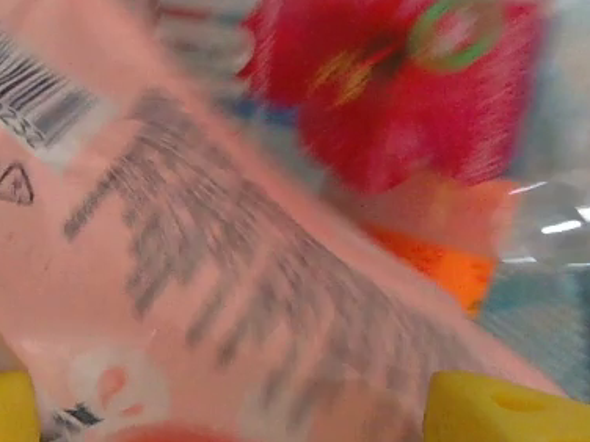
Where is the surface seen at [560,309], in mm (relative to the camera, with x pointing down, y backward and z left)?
(27, -206, -83)

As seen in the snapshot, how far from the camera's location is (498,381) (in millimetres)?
90

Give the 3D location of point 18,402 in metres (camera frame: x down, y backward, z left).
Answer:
(0.025, -0.084, 0.039)

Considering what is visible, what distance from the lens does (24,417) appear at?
8.6cm

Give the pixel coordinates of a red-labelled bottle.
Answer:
[393, 83]

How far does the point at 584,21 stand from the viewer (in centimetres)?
47.5

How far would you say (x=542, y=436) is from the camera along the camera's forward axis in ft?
0.244

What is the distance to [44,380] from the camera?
89 millimetres

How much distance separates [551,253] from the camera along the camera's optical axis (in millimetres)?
208

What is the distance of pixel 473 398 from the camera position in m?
0.084

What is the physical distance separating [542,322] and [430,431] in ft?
0.413

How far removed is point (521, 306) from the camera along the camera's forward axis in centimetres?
21.4
